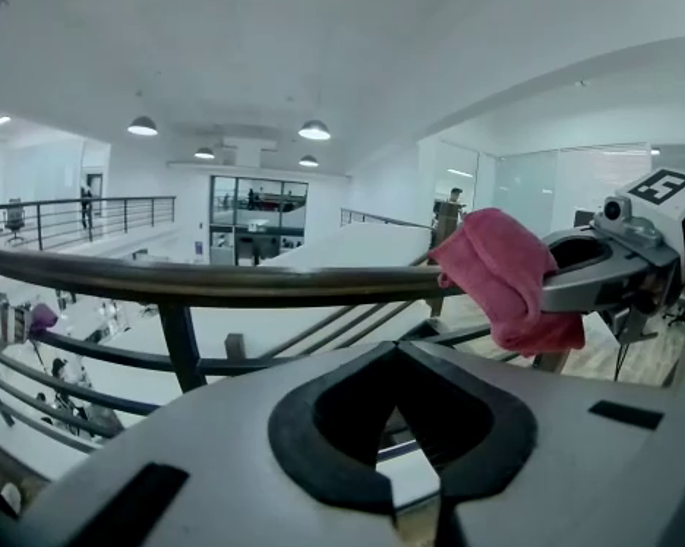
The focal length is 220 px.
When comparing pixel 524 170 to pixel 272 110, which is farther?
pixel 272 110

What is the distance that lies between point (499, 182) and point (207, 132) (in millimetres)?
8134

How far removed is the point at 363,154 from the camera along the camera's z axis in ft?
15.202

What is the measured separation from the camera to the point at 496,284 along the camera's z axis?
120 mm

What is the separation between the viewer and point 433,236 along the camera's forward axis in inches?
90.01

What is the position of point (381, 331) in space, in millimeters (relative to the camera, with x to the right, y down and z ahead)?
(401, 631, 2376)

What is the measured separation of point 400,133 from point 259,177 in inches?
235.83

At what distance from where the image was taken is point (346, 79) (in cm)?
321.9

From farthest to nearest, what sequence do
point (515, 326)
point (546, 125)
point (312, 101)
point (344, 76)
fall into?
point (312, 101) → point (344, 76) → point (546, 125) → point (515, 326)

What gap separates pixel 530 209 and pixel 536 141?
1.170 meters

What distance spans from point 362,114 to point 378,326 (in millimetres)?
4730

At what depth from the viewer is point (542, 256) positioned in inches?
4.57

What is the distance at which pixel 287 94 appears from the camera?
3.932 metres

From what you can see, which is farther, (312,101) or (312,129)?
(312,101)

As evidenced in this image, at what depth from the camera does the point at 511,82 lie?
93.4cm

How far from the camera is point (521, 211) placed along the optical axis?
9.067ft

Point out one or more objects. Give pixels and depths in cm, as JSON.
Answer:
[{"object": "handrail", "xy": [217, 283], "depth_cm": 46.0}, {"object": "cloth", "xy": [502, 277], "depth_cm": 11.6}]

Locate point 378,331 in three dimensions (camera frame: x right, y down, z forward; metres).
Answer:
(0.368, 0.627, 2.368)
